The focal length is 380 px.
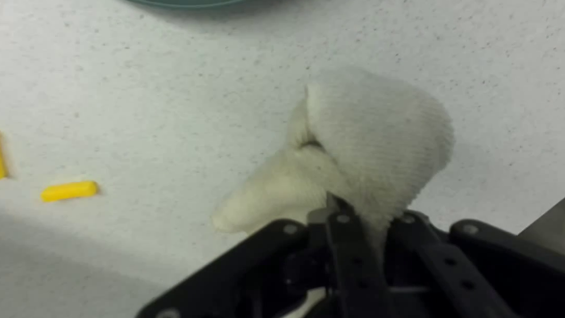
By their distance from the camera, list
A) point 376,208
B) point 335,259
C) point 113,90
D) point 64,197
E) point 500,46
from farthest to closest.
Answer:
point 64,197 → point 113,90 → point 500,46 → point 376,208 → point 335,259

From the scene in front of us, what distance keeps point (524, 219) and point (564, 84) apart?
14.3 centimetres

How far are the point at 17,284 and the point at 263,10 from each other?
46.5 centimetres

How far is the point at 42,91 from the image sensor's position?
313 millimetres

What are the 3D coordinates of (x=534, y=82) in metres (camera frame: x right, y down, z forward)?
(0.188, -0.058, 0.285)

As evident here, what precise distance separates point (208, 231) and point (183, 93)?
0.17 meters

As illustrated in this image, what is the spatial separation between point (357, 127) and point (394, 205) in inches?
1.19

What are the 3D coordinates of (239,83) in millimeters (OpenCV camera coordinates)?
(-34, -60, 300)

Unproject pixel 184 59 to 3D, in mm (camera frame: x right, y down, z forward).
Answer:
(-75, -76, 290)

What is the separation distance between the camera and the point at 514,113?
0.30 m

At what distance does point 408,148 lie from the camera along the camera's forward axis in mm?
135

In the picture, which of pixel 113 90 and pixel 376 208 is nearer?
pixel 376 208

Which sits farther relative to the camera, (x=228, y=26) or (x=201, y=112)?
(x=201, y=112)

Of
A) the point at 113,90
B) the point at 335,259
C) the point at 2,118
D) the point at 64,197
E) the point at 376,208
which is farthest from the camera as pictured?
the point at 64,197

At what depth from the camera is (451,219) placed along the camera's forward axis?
37.6cm

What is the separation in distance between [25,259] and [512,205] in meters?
0.53

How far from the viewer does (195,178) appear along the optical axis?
1.189ft

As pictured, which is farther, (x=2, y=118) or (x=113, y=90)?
(x=2, y=118)

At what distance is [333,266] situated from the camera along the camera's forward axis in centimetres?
9.9

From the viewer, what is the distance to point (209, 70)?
0.965ft

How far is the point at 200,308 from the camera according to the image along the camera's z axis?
8.8 cm

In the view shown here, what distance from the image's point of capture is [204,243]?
1.379 ft

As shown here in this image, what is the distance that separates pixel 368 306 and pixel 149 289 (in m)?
0.46
